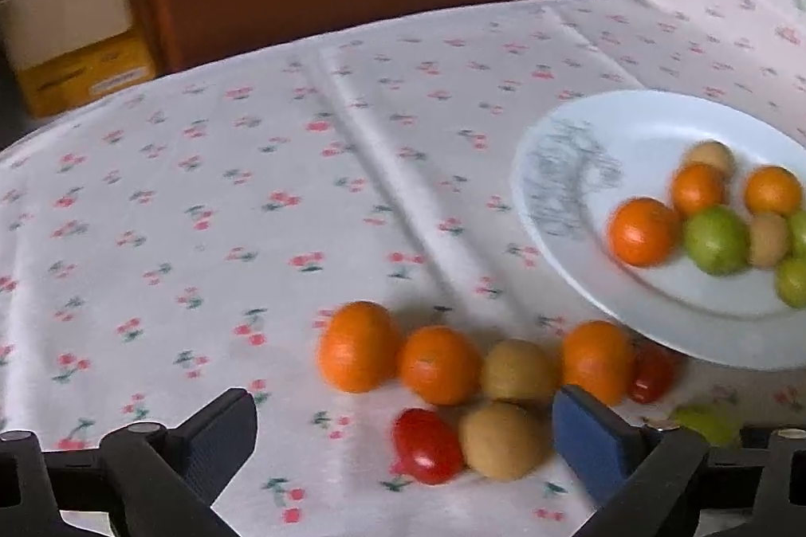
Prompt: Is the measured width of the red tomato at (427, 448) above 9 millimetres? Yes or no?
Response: yes

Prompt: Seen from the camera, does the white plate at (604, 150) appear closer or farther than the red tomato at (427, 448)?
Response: farther

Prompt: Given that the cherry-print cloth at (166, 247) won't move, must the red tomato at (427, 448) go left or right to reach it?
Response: left

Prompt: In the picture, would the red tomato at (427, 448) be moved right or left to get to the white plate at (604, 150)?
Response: right

